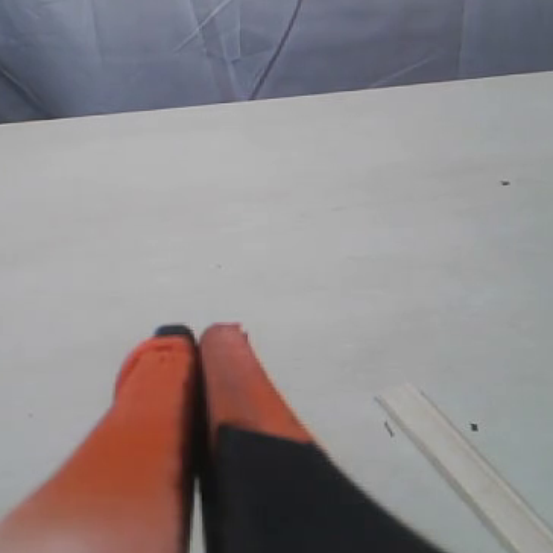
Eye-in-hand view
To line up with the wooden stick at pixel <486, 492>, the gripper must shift right.
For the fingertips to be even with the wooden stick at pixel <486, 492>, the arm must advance 0.152 m.
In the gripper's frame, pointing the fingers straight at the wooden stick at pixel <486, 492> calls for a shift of 0.123 m to the right and 0.165 m down.
